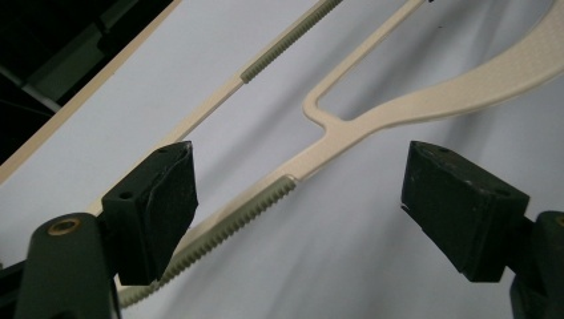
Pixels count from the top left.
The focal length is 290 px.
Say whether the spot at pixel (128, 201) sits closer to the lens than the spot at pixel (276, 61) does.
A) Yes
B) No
A

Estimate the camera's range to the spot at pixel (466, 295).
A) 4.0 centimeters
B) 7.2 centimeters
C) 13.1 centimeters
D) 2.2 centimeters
C

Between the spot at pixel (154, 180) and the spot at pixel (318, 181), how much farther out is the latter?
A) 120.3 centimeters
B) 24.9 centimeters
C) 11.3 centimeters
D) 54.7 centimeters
C

